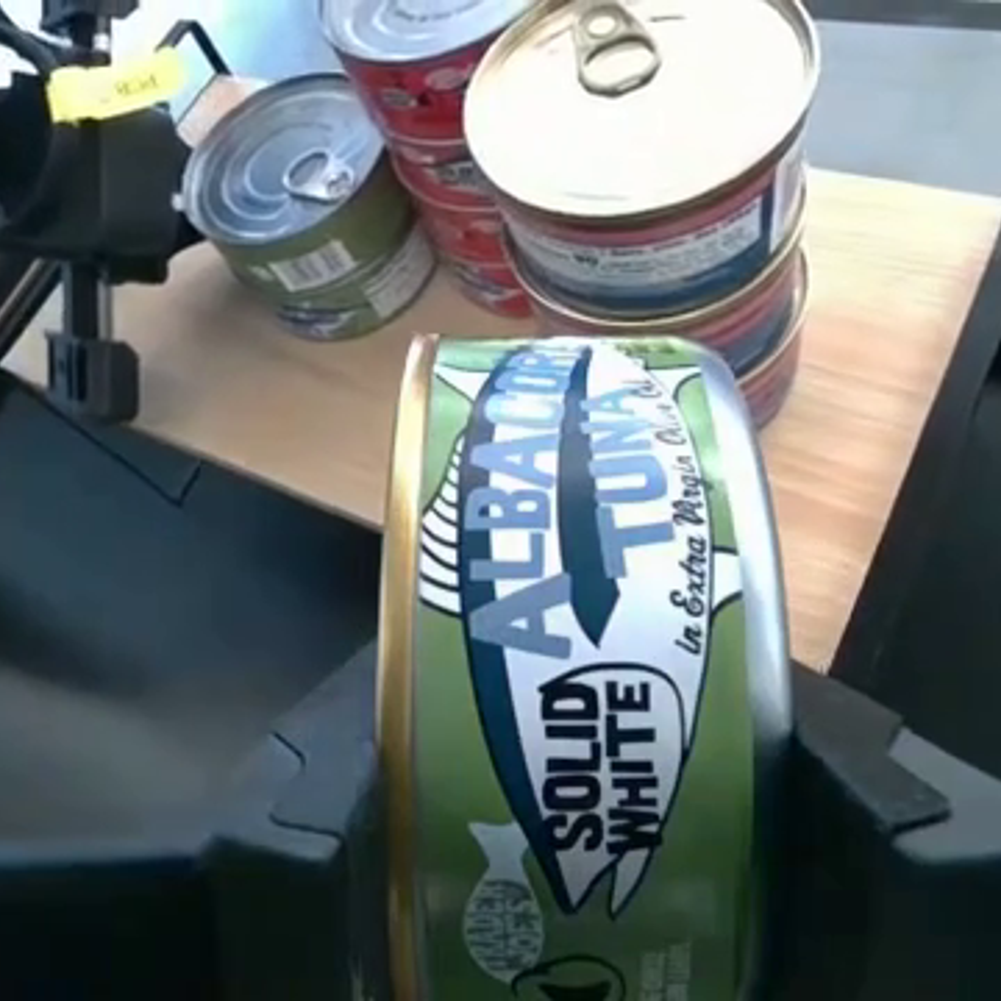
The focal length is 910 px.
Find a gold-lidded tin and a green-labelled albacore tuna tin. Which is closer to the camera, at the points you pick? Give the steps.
Gold-lidded tin: at (649, 204), depth: about 21.0 cm
Green-labelled albacore tuna tin: at (582, 738), depth: about 7.4 cm
Compare the depths: 7.4 < 21.0
Closer to the camera: green-labelled albacore tuna tin
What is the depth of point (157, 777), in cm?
48.0
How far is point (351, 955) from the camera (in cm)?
6.2
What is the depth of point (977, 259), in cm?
31.1
